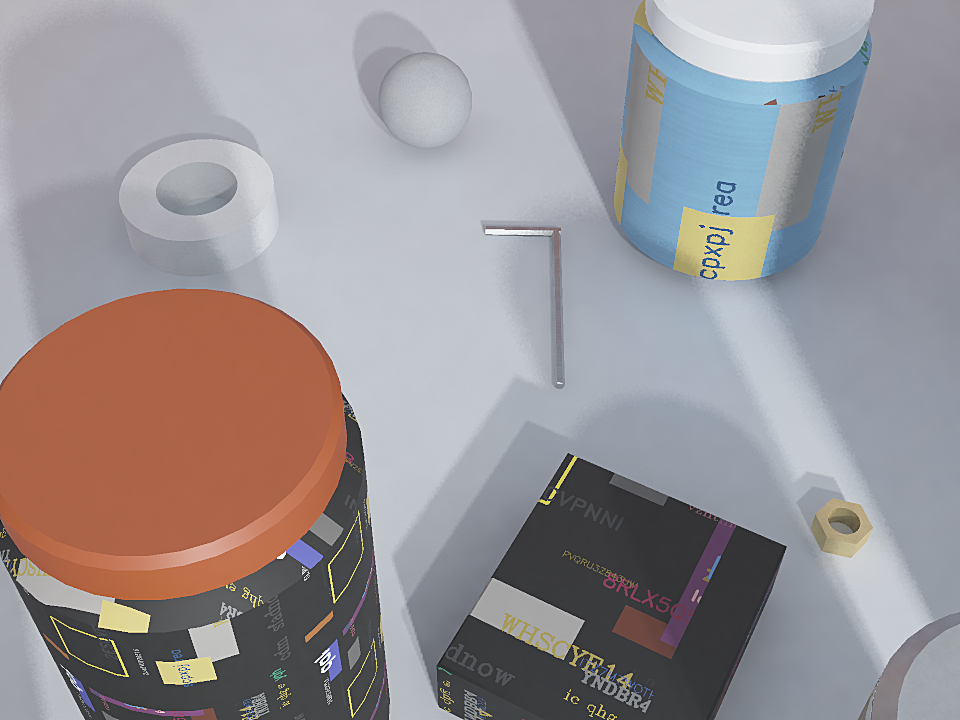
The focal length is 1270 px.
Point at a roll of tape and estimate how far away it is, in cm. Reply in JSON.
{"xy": [208, 233], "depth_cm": 48.4}
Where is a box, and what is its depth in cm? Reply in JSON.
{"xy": [610, 609], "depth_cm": 36.9}
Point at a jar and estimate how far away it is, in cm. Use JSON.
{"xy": [193, 514], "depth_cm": 24.8}
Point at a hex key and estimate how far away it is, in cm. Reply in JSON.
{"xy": [555, 287], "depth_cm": 48.8}
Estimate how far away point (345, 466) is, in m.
0.276
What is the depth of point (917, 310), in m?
0.486
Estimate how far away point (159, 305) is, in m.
0.285
